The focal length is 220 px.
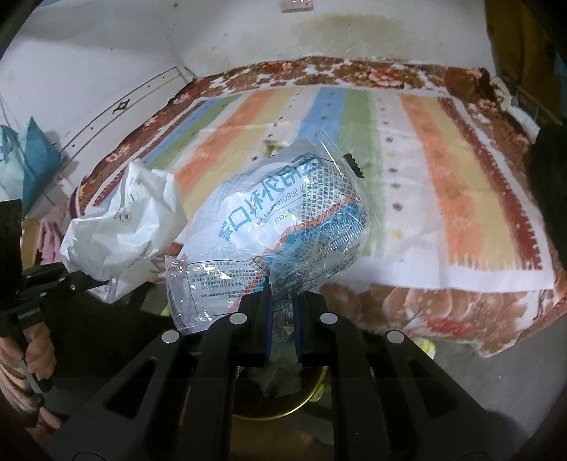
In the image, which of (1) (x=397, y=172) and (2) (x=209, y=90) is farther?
(2) (x=209, y=90)

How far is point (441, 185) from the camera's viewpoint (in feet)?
1.193

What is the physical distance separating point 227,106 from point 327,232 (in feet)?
3.112

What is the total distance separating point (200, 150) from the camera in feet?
2.065

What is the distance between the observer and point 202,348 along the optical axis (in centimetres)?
6.0

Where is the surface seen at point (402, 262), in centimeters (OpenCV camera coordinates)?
(18.5, 5.8, 29.1)

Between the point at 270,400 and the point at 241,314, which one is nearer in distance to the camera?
the point at 241,314

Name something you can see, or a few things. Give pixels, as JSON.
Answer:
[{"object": "clear blue-printed plastic bag", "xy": [284, 220]}]

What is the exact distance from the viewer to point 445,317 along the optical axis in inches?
10.10

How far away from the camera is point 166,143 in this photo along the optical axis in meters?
0.747

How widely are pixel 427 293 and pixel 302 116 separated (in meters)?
0.604

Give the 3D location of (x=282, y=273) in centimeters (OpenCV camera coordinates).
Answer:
(0.1, 2.6, 11.3)

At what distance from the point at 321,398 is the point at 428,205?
709 millimetres

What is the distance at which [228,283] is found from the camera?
0.414 ft

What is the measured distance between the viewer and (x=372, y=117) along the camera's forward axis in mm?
580

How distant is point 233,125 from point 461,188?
71.2 cm

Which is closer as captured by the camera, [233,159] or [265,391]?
[265,391]

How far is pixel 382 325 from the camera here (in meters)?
0.320
